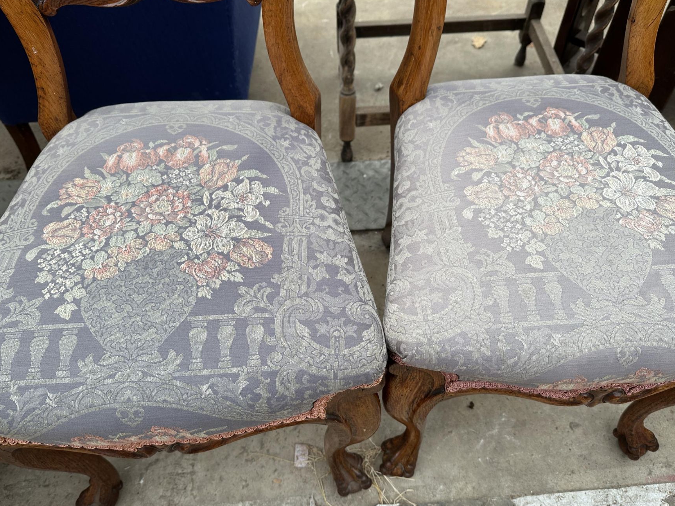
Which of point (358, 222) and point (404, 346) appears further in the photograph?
point (358, 222)

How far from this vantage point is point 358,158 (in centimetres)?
155

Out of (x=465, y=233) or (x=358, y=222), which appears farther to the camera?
(x=358, y=222)

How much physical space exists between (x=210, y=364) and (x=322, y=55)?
162 cm

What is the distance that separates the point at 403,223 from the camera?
2.29 ft

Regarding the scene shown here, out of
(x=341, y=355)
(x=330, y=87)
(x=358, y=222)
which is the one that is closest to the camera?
(x=341, y=355)

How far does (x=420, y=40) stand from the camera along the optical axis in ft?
2.57

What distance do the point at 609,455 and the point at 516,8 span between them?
1.87 meters

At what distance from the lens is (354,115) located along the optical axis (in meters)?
1.36

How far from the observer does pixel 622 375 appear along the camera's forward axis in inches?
23.8

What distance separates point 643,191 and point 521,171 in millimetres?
169

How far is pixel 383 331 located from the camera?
612 millimetres

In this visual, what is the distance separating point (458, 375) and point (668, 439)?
66 cm

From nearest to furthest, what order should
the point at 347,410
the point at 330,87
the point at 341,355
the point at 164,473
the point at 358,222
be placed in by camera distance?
the point at 341,355 → the point at 347,410 → the point at 164,473 → the point at 358,222 → the point at 330,87

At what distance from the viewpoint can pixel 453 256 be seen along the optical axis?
2.08ft

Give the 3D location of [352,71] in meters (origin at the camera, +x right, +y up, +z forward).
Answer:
(0.04, 0.49, 1.30)

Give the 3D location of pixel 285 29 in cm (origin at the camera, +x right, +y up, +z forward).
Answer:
(-8, 35, 74)

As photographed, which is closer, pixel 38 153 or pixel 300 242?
pixel 300 242

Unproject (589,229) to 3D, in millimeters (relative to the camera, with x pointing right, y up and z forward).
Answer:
(341, 32, 642)

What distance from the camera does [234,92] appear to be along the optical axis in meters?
1.38

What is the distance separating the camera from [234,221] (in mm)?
671

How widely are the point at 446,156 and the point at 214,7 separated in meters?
0.77

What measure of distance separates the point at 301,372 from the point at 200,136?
42cm
